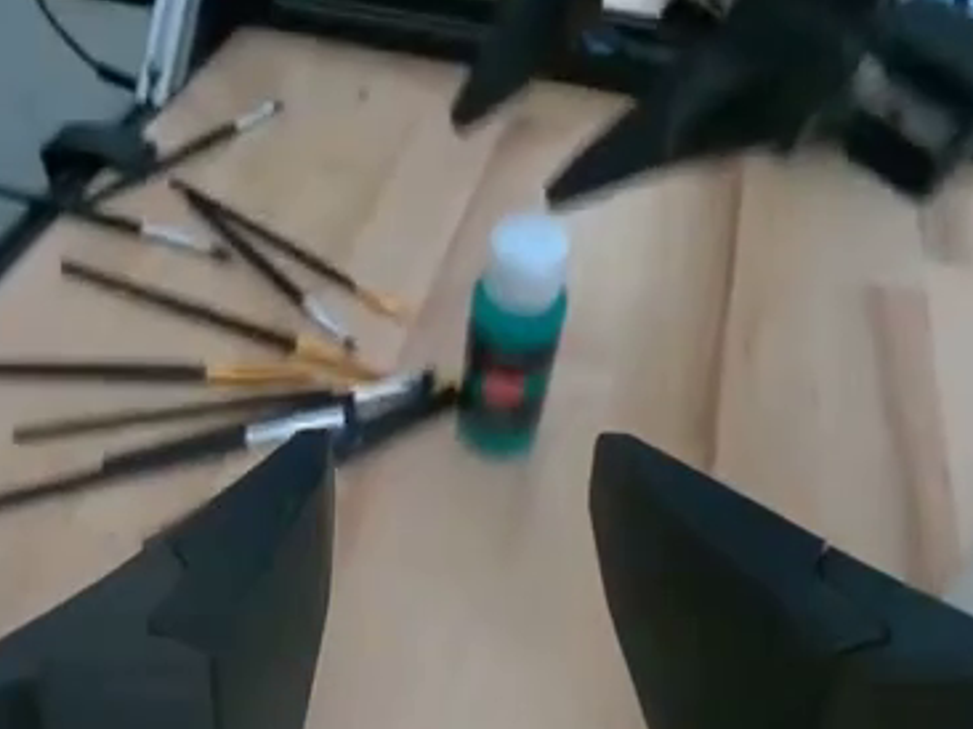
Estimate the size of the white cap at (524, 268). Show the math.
True span ≈ 3.3 cm
Endpoints: (520, 312), (531, 215)
Apparent span = √((531 − 520)² + (312 − 215)²) = 98 px
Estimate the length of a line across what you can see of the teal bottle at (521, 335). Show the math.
True span ≈ 3.1 cm
Endpoints: (470, 325), (556, 342)
Apparent span = √((556 − 470)² + (342 − 325)²) = 88 px
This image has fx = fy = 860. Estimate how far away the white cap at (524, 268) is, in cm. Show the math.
Depth = focal length × true span / apparent span = 860 × 3.3 / 98 = 29.0 cm
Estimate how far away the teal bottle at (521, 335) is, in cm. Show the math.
Depth = focal length × true span / apparent span = 860 × 3.1 / 88 = 30.3 cm
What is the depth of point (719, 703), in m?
0.074
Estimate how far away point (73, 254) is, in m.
0.429
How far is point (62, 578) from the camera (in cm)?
31.2
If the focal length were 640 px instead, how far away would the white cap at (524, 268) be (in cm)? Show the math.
Depth = focal length × true span / apparent span = 640 × 3.3 / 98 = 21.6 cm
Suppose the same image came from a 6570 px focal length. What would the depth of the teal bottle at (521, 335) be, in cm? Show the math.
Depth = focal length × true span / apparent span = 6570 × 3.1 / 88 = 231.4 cm
